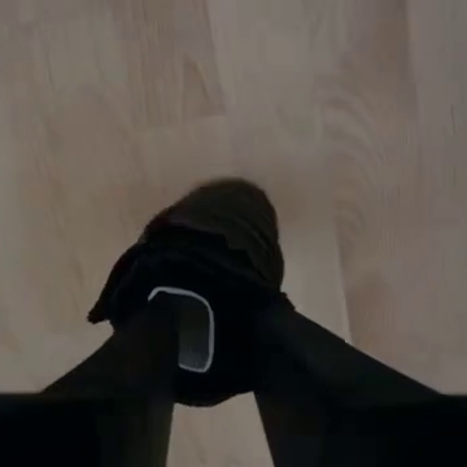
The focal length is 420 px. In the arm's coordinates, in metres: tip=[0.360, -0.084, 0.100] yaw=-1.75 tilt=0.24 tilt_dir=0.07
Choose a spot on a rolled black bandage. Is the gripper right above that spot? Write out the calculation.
Rolled black bandage: at (210, 247)
Spot straight below the gripper: (210, 310)
Offset right in the picture ≈ 0.000 m
Offset up in the picture ≈ 0.017 m
Picture right, in the arm's axes = (cos(yaw), sin(yaw)) = (cos(-1.75), sin(-1.75)) = (-0.178, -0.984)
Picture up, in the arm's axes = (-sin(yaw), cos(yaw)) = (0.984, -0.178)
Move = offset right × picture right + offset up × picture up = 0.000 × (-0.178, -0.984) + 0.017 × (0.984, -0.178) = (0.017, -0.003) m
New position = tip + move = (0.360, -0.084) + (0.017, -0.003) = (0.377, -0.087) m
Distance to move = √(0.017² + (-0.003)²) = 0.017 m
Lined up (within 0.02 m)? 0.017 < 0.02, so yes
